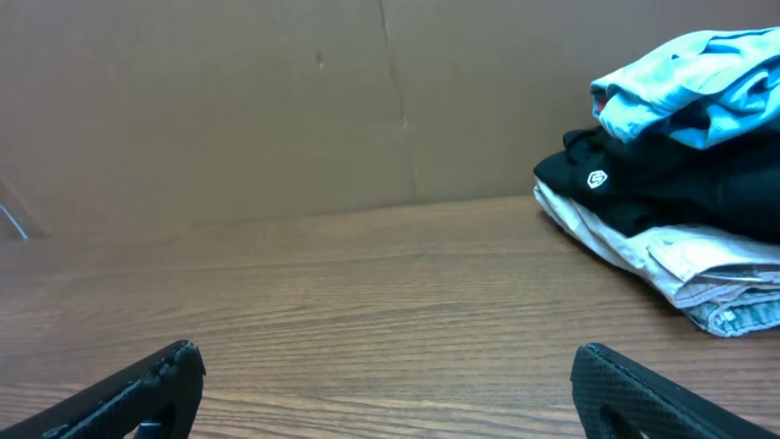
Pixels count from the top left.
- How far off is the blue cloth at (695, 93) from the fingertips in each gripper direction?
- right 22.3cm, up 3.5cm, forward 22.7cm
